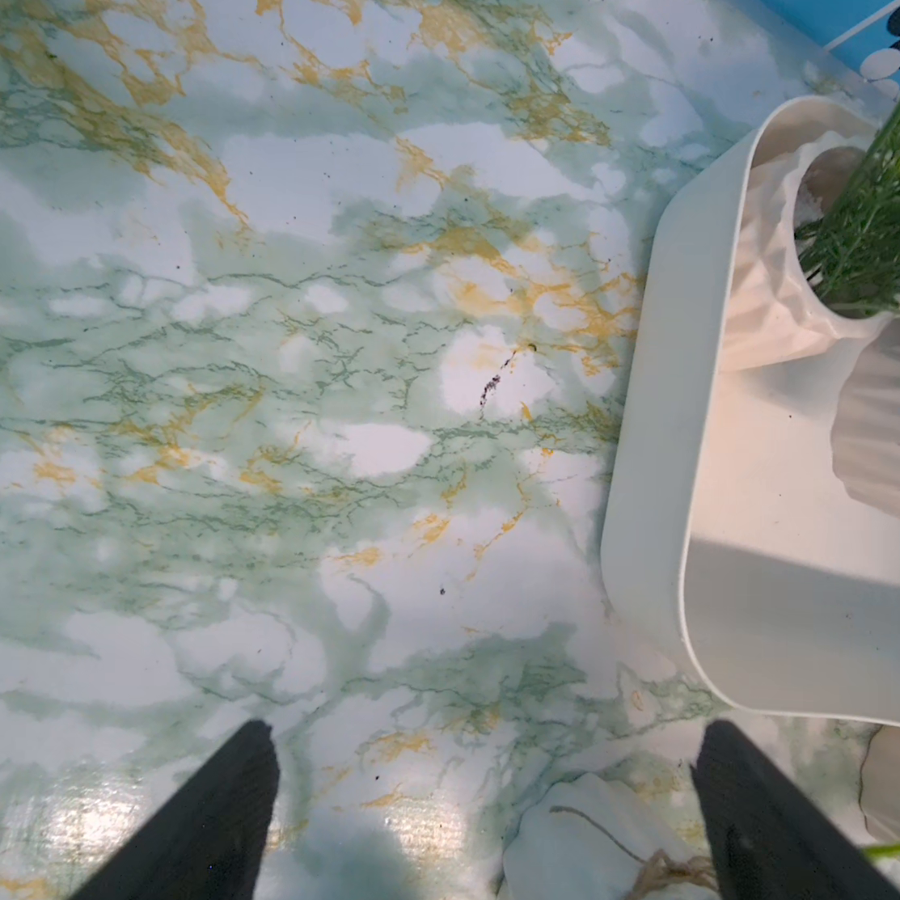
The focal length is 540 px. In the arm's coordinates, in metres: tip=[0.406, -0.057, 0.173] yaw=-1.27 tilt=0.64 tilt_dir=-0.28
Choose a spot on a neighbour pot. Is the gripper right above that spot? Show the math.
Neighbour pot: pixel (583, 847)
Spot straight below the gripper: (341, 584)
Error right in the picture ≈ 0.095 m
Error up in the picture ≈ -0.104 m
Picture right, in the arm's axes = (cos(yaw), sin(yaw)) = (cos(-1.27), sin(-1.27)) = (0.296, -0.955)
Picture up, in the arm's axes = (-sin(yaw), cos(yaw)) = (0.955, 0.296)
Move = error right * picture right + error up * picture up = 0.095 * (0.296, -0.955) + (-0.104) * (0.955, 0.296) = (-0.071, -0.122) m
New position = tip + move = (0.406, -0.057) + (-0.071, -0.122) = (0.335, -0.179) m
Distance to move = sqrt((-0.071)^2 + (-0.122)^2) = 0.141 m
Lined up (within 0.02 m)? 0.141 >= 0.02, so no
